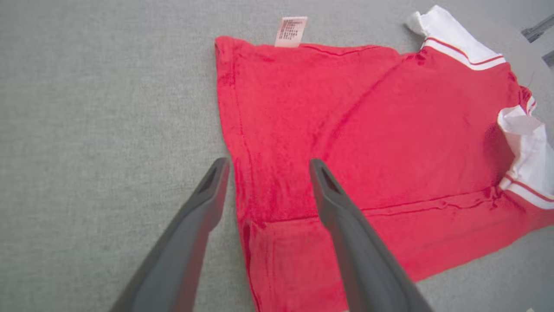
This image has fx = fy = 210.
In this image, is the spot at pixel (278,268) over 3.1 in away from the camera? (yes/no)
yes
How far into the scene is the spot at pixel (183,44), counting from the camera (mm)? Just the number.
203
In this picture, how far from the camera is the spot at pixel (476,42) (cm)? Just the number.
30.2
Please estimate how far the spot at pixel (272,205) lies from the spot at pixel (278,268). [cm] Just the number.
4.3
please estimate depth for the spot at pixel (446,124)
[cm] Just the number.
23.4
